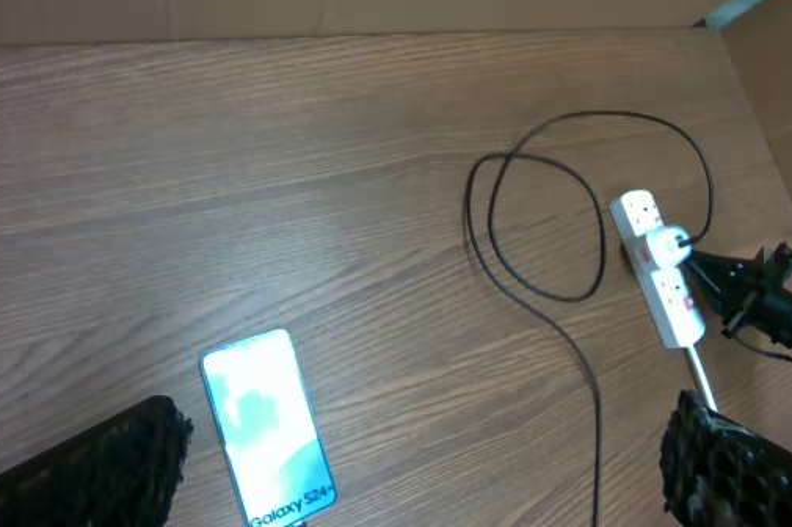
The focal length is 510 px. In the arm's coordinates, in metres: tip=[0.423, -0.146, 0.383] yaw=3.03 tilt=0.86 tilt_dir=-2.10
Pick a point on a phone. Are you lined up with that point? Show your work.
Phone: pixel (264, 416)
Spot straight below the gripper: (234, 408)
Gap right in the picture ≈ 0.026 m
Gap up in the picture ≈ -0.005 m
Picture right, in the arm's axes = (cos(yaw), sin(yaw)) = (cos(3.03), sin(3.03)) = (-0.994, 0.111)
Picture up, in the arm's axes = (-sin(yaw), cos(yaw)) = (-0.111, -0.994)
Move = gap right × picture right + gap up × picture up = 0.026 × (-0.994, 0.111) + (-0.005) × (-0.111, -0.994) = (-0.025, 0.008) m
Target = tip + move = (0.423, -0.146) + (-0.025, 0.008) = (0.398, -0.138) m
Distance to move = √((-0.025)² + 0.008²) = 0.026 m
Lined up (within 0.02 m)? 0.026 ≥ 0.02, so no
